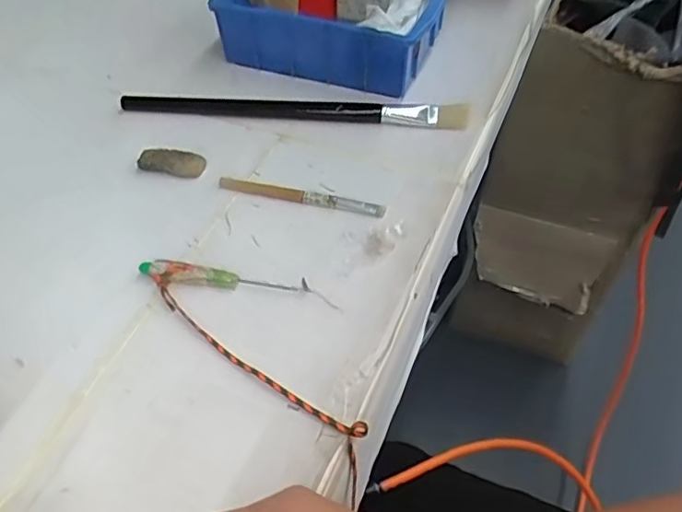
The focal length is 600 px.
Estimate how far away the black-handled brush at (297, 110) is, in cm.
51.2
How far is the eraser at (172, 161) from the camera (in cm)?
47.6
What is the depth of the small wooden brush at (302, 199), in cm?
44.8
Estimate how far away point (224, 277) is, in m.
0.393
